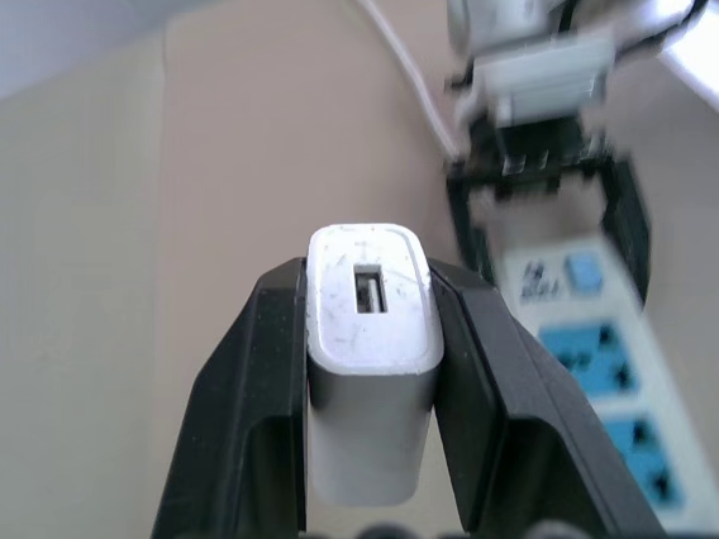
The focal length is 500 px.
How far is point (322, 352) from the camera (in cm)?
7.5
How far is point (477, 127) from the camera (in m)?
0.258
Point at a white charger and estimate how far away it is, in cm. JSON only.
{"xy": [371, 363], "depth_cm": 7.3}
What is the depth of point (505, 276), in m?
0.245
